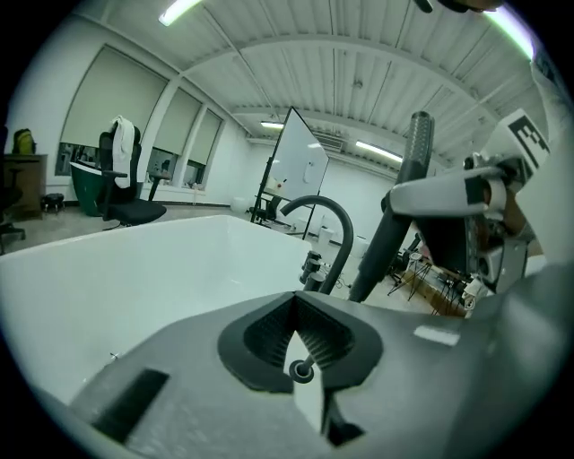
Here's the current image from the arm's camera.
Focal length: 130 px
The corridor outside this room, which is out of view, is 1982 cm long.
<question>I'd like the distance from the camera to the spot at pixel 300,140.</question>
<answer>~133 cm.</answer>
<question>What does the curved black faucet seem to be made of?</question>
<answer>It seems to be made of metal with a black finish.</answer>
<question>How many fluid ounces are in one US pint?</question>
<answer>16 fluid ounces</answer>
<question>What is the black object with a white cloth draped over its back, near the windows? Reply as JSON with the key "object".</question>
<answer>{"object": "office chair"}</answer>
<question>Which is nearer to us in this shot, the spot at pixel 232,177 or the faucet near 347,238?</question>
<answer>The faucet near 347,238.</answer>
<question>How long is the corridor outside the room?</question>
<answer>1982 cm</answer>
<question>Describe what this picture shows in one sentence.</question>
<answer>A wide, round-edged view from a gripper shows a white tub-like basin with a black curved faucet in a large room with windows, an office chair and a whiteboard.</answer>
